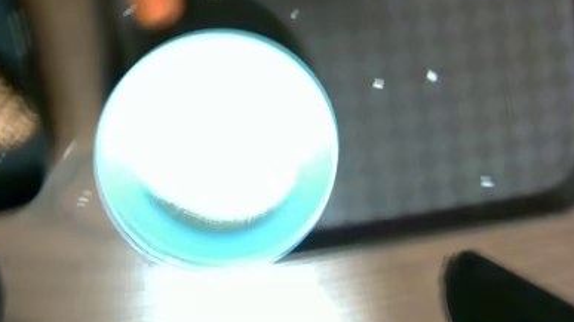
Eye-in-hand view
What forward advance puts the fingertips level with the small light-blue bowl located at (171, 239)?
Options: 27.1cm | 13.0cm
13.0cm
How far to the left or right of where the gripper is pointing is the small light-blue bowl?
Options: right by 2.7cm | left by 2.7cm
left by 2.7cm
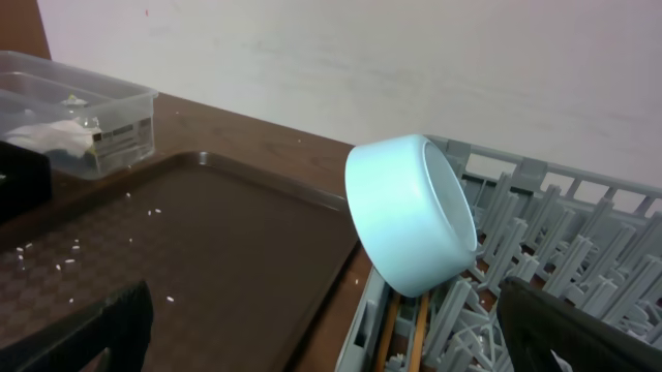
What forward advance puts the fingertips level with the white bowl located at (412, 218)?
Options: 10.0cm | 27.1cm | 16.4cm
10.0cm
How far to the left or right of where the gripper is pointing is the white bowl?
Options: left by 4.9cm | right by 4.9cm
right by 4.9cm
